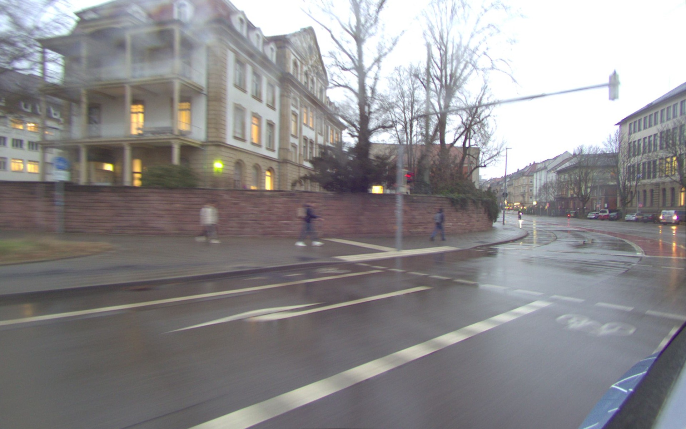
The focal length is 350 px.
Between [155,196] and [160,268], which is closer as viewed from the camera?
[160,268]

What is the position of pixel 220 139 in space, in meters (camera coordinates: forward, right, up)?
(28.64, -9.48, 5.54)

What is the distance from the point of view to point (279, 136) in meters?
39.2

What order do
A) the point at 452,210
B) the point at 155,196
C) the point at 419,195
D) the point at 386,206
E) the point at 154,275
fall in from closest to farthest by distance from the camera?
1. the point at 154,275
2. the point at 155,196
3. the point at 386,206
4. the point at 419,195
5. the point at 452,210

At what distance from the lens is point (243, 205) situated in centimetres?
1689

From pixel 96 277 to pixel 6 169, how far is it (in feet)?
224

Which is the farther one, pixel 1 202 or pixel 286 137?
pixel 286 137

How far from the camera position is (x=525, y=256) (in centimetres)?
1270

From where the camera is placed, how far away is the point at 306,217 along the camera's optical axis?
14601mm

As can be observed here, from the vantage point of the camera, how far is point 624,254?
543 inches

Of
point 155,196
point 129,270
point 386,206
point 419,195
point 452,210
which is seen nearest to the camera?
point 129,270

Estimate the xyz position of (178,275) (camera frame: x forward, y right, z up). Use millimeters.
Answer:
(8066, -3635, -1412)

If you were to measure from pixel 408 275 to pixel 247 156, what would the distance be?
63.6 feet

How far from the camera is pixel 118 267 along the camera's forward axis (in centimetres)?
856

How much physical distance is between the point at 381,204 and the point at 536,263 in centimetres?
949

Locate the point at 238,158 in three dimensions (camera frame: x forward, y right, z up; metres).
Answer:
(31.28, -8.81, 4.44)

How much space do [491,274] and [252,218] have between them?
37.5ft

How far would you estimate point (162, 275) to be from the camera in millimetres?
7979

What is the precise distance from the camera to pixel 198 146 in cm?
2882

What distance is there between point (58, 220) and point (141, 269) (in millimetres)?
11383

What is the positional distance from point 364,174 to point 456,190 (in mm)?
10681

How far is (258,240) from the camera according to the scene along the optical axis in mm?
15604

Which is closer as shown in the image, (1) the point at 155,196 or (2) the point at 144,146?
(1) the point at 155,196
